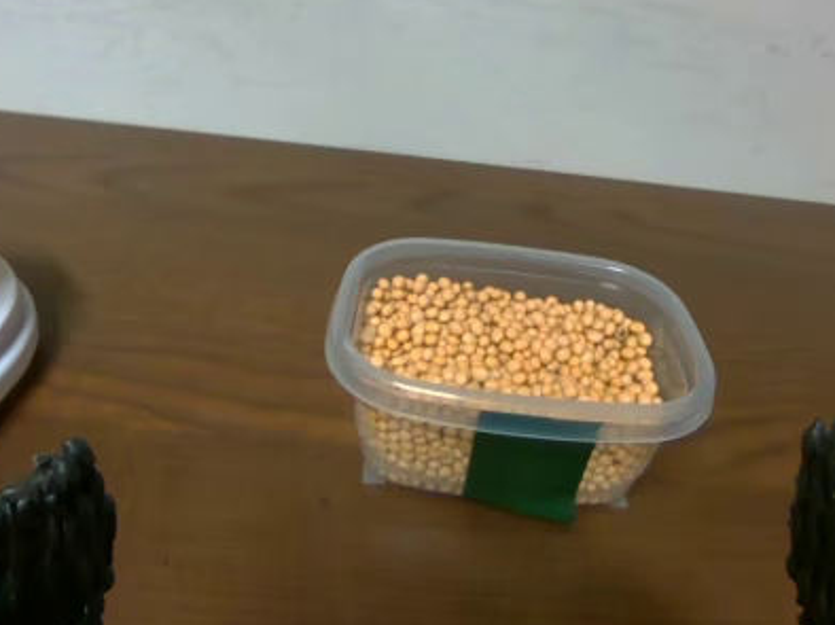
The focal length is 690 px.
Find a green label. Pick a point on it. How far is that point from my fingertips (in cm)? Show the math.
Where the fingertips would meet: at (434, 518), depth ≈ 9.5 cm
Green label: at (524, 471), depth ≈ 27.4 cm
Forward = object depth − fingertip depth = 27.4 − 9.5 = 17.9 cm
Right of the fingertips ≈ 3.5 cm
Down from the fingertips ≈ 4.7 cm
Total distance = √(forward² + right² + down²) = √(17.9² + 3.5² + 4.7²) = 18.8 cm
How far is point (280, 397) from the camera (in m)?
0.341
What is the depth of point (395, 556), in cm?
27.3
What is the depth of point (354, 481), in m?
0.301
